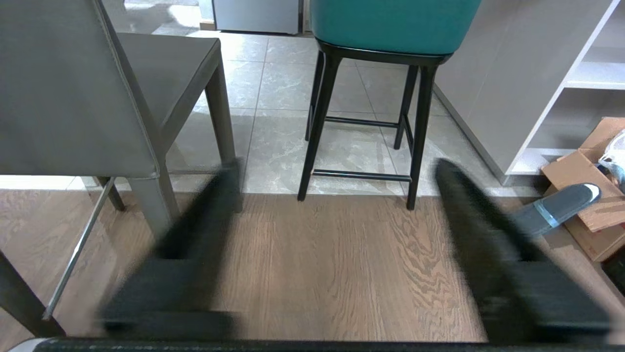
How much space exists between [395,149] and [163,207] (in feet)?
3.63

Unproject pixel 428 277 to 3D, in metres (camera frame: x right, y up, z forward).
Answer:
(0.337, -0.293, 0.912)

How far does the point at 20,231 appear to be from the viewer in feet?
3.07

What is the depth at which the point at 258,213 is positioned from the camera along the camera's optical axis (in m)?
1.05

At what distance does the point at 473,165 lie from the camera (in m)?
1.33

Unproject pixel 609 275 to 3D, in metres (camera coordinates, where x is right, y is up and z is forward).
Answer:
(0.909, -0.303, 0.951)

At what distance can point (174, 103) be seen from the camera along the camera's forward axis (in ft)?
1.50

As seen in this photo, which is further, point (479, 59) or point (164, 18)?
point (164, 18)

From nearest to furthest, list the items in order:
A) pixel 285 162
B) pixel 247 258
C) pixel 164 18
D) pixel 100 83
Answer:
pixel 100 83, pixel 247 258, pixel 285 162, pixel 164 18

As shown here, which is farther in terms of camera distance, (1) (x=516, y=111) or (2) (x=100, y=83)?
(1) (x=516, y=111)

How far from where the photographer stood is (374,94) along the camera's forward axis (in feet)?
5.78

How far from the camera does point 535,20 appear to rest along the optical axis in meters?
1.00

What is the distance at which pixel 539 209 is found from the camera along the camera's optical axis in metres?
0.99

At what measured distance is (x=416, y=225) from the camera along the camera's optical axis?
1.06 metres

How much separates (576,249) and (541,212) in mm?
199

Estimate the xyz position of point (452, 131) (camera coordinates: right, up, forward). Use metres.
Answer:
(0.674, 0.221, 1.511)

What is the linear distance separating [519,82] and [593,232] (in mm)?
541

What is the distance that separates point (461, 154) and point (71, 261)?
1.42 m

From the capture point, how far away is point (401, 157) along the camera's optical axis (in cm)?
134.0

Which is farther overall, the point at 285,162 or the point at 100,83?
the point at 285,162

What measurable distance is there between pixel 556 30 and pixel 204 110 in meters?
1.38

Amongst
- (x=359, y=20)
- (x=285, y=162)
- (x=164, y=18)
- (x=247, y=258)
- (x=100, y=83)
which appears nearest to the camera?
(x=100, y=83)

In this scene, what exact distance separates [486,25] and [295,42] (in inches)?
54.17
